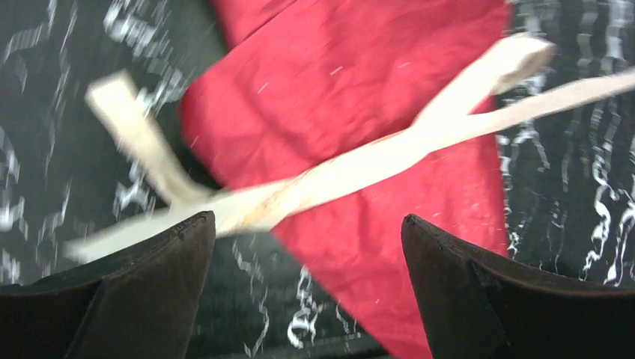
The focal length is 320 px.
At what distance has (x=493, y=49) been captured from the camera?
0.249 m

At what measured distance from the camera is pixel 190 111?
20.1 centimetres

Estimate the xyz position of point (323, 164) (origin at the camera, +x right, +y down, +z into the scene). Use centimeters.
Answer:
(0.8, -1.3, 22.2)

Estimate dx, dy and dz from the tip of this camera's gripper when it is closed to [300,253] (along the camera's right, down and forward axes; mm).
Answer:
(-6, 35, 90)

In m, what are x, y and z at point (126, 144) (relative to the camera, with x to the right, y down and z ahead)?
(-0.137, -0.028, 0.237)

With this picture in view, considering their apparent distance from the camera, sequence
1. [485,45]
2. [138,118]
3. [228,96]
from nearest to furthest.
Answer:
[228,96]
[138,118]
[485,45]

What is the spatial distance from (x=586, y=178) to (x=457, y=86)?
234 mm

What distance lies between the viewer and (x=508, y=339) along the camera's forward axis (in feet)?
0.229

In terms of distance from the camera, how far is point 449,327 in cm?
9.9

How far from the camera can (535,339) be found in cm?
6.2

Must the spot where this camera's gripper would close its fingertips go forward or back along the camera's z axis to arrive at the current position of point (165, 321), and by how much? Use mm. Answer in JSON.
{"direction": "back", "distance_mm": 49}

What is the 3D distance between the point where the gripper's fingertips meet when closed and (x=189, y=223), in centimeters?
5.1

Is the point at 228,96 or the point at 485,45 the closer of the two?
the point at 228,96

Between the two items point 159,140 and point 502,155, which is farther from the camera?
point 502,155

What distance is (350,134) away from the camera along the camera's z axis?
24.0cm

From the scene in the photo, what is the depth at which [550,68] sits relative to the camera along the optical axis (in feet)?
1.017

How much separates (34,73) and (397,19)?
0.255 metres

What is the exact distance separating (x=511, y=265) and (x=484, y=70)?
200 mm

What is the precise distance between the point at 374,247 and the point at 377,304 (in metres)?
0.044

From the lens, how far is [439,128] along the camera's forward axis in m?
0.216

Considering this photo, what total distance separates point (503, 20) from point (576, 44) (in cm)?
11.5

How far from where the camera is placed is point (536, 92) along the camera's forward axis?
312mm

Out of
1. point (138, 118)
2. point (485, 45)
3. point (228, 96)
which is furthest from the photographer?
point (485, 45)

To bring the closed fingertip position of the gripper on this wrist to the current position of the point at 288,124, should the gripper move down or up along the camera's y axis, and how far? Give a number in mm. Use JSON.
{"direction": "up", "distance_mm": 58}

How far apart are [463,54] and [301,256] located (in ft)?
0.668

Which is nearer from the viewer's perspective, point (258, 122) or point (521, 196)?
point (258, 122)

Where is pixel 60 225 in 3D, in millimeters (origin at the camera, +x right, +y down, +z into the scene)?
(-186, 32, 237)
